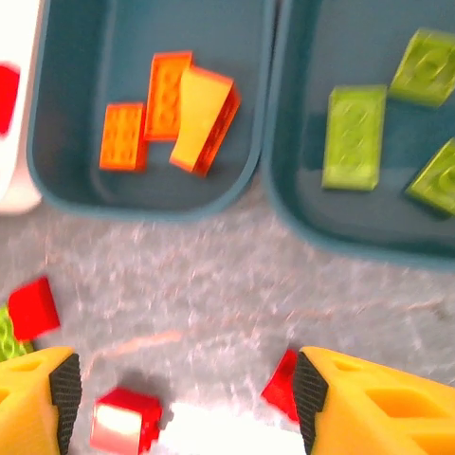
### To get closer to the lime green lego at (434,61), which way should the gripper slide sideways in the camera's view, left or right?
right

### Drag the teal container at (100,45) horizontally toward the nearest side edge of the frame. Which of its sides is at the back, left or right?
right

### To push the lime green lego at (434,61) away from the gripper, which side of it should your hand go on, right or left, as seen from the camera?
left

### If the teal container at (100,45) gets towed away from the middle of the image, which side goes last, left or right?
right

